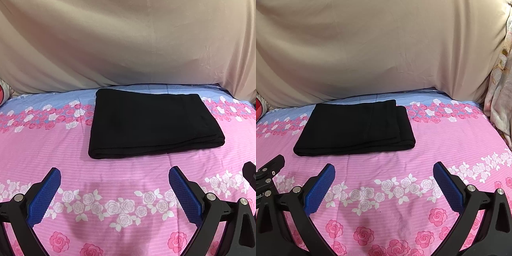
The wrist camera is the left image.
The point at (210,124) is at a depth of 29cm.
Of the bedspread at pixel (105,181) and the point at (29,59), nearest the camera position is the bedspread at pixel (105,181).
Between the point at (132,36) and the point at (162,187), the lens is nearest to the point at (162,187).
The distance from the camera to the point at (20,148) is 28cm.
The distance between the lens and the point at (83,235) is 16cm.
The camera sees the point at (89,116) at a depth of 38cm.
